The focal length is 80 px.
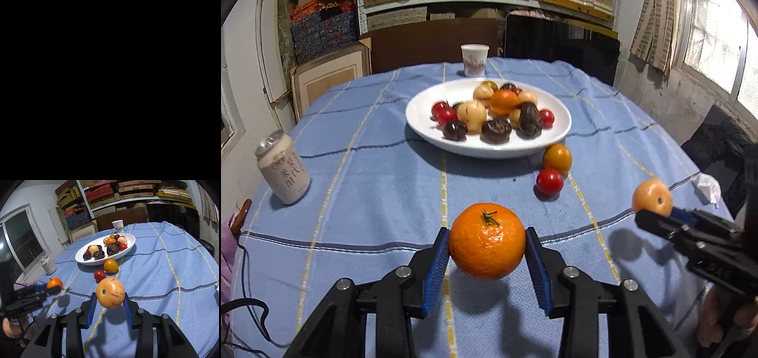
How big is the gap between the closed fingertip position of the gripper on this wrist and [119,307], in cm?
4.4

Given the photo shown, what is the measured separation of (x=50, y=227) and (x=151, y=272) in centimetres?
170.9

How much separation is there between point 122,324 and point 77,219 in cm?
181.1

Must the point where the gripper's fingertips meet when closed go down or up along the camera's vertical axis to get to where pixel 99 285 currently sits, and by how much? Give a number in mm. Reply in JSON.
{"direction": "up", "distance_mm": 20}

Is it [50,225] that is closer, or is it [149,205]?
[149,205]

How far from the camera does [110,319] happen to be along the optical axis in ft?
0.46

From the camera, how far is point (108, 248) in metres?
0.27

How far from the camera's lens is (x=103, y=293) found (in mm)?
106

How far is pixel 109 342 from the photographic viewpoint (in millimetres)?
107

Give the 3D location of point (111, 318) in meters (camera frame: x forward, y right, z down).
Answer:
(0.143, 0.003, 0.084)

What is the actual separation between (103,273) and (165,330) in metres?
0.19

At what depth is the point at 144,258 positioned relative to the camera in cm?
24.2

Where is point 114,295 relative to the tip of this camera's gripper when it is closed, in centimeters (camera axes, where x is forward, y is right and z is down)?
(-3.3, 0.4, -1.1)

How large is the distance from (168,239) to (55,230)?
1712mm

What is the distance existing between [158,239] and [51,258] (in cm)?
155.8

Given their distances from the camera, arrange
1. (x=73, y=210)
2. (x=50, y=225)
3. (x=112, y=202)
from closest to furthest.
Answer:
(x=112, y=202), (x=50, y=225), (x=73, y=210)

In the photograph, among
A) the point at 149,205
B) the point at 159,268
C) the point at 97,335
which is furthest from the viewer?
the point at 149,205

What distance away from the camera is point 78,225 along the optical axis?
1.43m

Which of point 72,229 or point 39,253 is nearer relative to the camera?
point 39,253

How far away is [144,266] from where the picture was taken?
0.22 meters

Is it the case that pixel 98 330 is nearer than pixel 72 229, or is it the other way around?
pixel 98 330

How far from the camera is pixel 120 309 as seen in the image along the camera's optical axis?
0.499 ft

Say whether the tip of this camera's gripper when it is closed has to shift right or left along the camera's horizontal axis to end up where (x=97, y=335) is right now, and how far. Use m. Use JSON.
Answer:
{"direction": "left", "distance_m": 0.024}

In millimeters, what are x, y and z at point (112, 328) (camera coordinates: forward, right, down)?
(127, 5, 97)

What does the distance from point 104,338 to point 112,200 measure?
1.49 metres

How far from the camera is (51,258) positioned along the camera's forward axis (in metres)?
1.23

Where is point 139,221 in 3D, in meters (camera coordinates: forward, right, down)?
(1.069, 0.453, -0.809)
